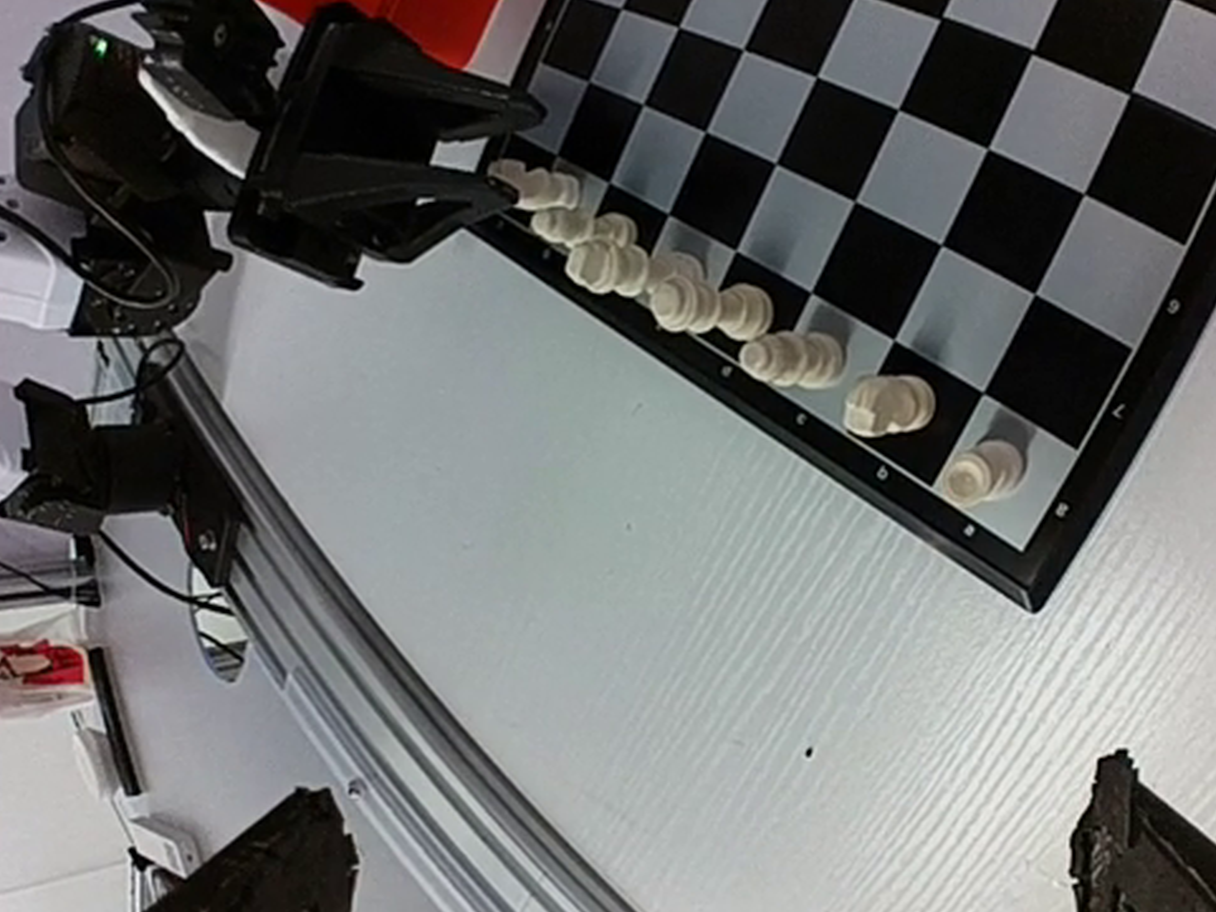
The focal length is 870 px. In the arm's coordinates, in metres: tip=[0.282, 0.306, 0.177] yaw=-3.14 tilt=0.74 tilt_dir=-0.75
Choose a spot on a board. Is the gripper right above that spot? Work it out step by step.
Board: pixel (959, 89)
Where the gripper would land: (1033, 595)
Offset right in the picture ≈ -0.016 m
Offset up in the picture ≈ 0.147 m
Picture right, in the arm's axes = (cos(yaw), sin(yaw)) = (cos(-3.14), sin(-3.14)) = (-1.000, -0.002)
Picture up, in the arm's axes = (-sin(yaw), cos(yaw)) = (0.002, -1.000)
Move = offset right × picture right + offset up × picture up = -0.016 × (-1.000, -0.002) + 0.147 × (0.002, -1.000) = (0.016, -0.147) m
Goal = tip + move = (0.282, 0.306) + (0.016, -0.147) = (0.298, 0.159) m
Distance to move = √(0.016² + (-0.147)²) = 0.148 m
Lined up (within 0.02 m)? 0.148 ≥ 0.02, so no
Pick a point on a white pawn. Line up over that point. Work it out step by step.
White pawn: pixel (992, 468)
Where the gripper would land: (1033, 595)
Offset right in the picture ≈ -0.009 m
Offset up in the picture ≈ 0.037 m
Picture right, in the arm's axes = (cos(yaw), sin(yaw)) = (cos(-3.14), sin(-3.14)) = (-1.000, -0.002)
Picture up, in the arm's axes = (-sin(yaw), cos(yaw)) = (0.002, -1.000)
Move = offset right × picture right + offset up × picture up = -0.009 × (-1.000, -0.002) + 0.037 × (0.002, -1.000) = (0.009, -0.037) m
Goal = tip + move = (0.282, 0.306) + (0.009, -0.037) = (0.291, 0.269) m
Distance to move = √(0.009² + (-0.037)²) = 0.038 m
Lined up before the move (within 0.02 m)? 0.038 ≥ 0.02, so no
